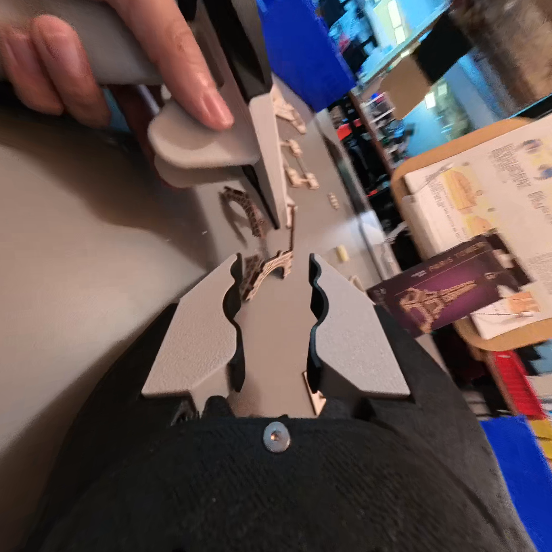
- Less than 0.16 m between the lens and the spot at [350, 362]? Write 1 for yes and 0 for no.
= 1
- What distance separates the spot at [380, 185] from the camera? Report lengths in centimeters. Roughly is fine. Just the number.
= 207
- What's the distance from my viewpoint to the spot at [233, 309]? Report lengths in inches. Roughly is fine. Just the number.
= 4
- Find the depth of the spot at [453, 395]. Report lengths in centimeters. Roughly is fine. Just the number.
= 6
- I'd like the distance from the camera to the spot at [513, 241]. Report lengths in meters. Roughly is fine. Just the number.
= 0.36
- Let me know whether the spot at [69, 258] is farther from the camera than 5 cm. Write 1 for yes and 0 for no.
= 1
